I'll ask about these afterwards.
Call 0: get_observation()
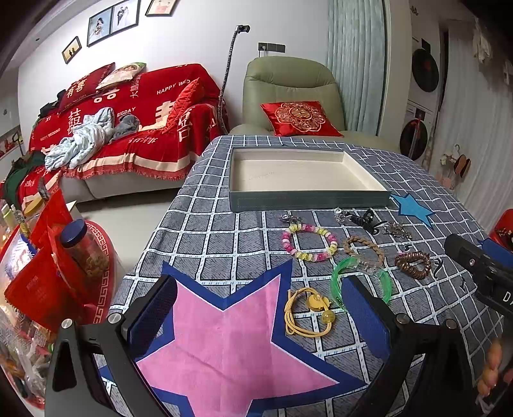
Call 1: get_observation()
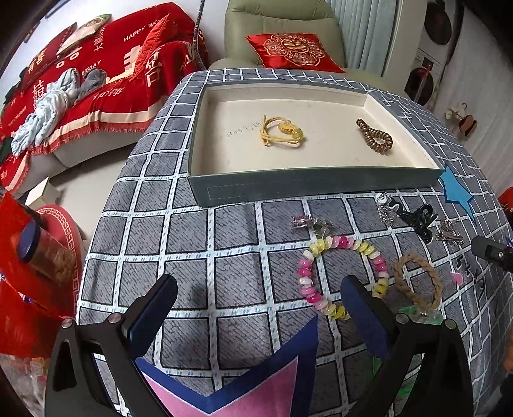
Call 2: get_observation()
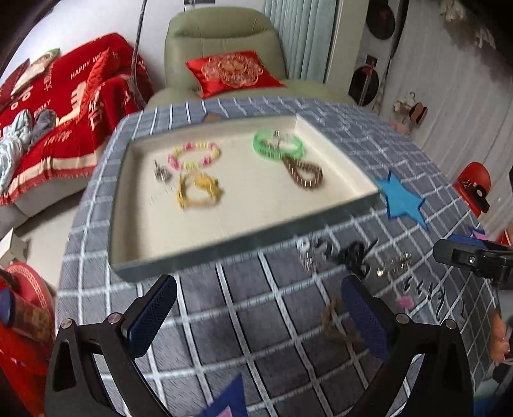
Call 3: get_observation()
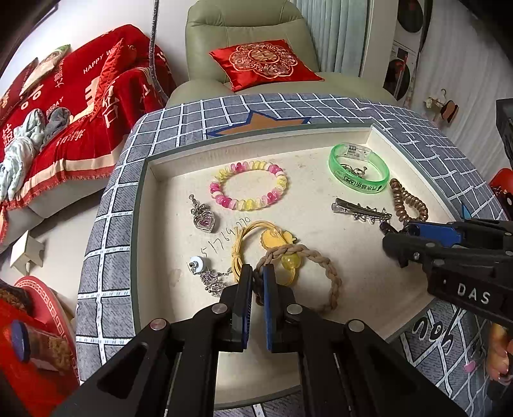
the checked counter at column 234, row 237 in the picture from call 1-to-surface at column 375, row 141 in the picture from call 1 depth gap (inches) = 2.3
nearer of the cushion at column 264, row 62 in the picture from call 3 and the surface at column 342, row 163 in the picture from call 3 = surface at column 342, row 163 in the picture from call 3
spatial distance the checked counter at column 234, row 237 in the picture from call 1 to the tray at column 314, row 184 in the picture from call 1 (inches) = 3.0
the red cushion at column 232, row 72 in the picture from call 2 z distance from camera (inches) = 29.6
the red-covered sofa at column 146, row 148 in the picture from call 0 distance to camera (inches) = 37.6
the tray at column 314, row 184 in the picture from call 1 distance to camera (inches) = 6.1
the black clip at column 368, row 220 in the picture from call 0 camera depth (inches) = 10.7
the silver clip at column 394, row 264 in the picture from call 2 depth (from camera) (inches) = 7.0
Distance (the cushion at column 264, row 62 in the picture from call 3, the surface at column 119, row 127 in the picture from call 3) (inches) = 25.4
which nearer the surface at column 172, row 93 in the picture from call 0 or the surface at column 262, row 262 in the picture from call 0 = surface at column 262, row 262 in the picture from call 0
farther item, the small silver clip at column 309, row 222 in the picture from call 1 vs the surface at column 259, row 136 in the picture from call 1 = surface at column 259, row 136 in the picture from call 1
